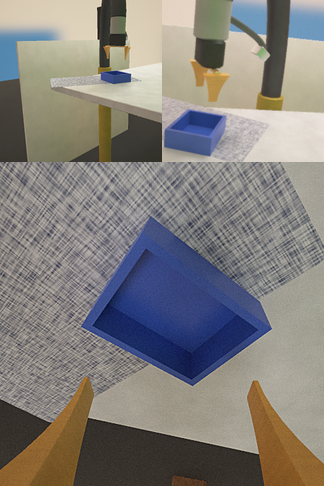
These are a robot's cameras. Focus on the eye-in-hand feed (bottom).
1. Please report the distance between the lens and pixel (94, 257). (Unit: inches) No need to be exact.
Somewhere near 8 inches.
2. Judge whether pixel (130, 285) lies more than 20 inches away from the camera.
no
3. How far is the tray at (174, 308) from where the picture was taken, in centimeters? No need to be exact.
Roughly 22 centimeters from the viewpoint.
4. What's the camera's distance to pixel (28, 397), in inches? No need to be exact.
It's roughly 13 inches from the lens.
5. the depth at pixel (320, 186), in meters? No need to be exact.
About 0.15 meters from the camera.
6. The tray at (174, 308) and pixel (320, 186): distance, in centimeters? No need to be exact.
Close to 14 centimeters.
